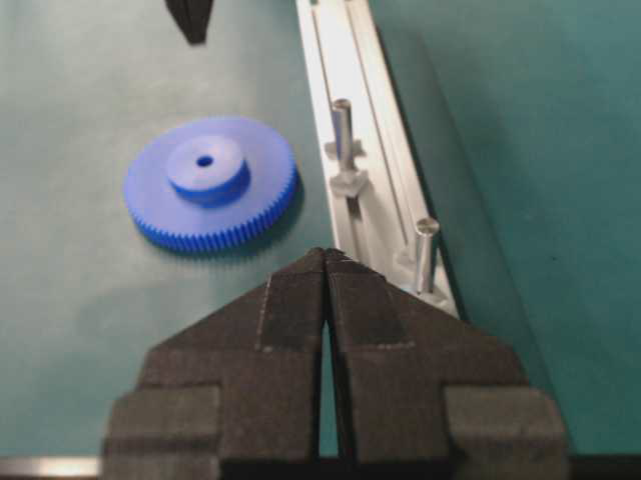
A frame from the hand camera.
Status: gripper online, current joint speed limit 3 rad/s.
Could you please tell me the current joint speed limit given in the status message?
The current joint speed limit is 3 rad/s.
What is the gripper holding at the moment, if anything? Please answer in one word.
Nothing
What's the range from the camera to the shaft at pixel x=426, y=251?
roughly 33.6 centimeters
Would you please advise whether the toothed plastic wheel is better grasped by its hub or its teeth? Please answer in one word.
Hub
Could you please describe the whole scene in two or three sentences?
A blue plastic gear with a raised hub lies on a dark green surface, next to a silver metal rail with two upright metal pins fixed to it. The dark jaws of a gripper reach in from the bottom of the view, and the tip of another dark object is visible at the top.
